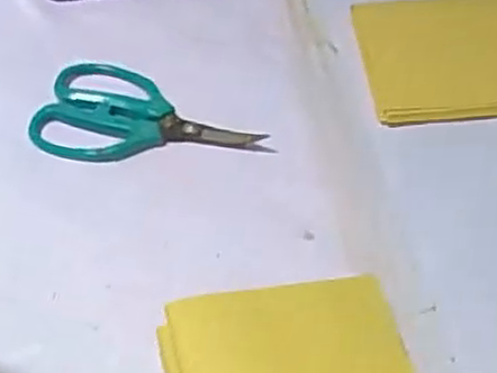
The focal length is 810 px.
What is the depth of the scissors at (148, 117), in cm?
53.6
